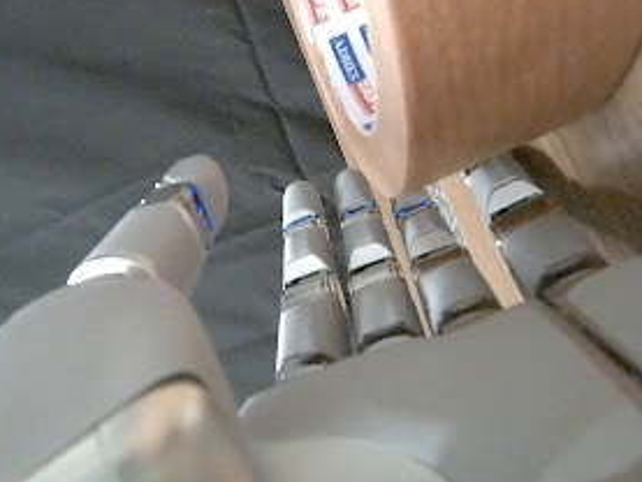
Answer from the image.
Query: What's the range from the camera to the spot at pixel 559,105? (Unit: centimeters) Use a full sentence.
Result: From the lens, the spot at pixel 559,105 is about 11.1 cm away.
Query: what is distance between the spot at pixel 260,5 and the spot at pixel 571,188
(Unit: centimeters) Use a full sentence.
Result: From the spot at pixel 260,5 to the spot at pixel 571,188 it is 55.7 cm.
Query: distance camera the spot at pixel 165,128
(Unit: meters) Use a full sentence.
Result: In this image, the depth of the spot at pixel 165,128 is roughly 0.609 m.
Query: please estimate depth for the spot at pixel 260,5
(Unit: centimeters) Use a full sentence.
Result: The estimated depth of the spot at pixel 260,5 from the camera is 62.3 cm.
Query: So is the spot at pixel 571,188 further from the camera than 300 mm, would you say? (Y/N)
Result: N.
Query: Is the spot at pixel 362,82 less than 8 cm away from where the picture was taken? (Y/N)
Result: N.
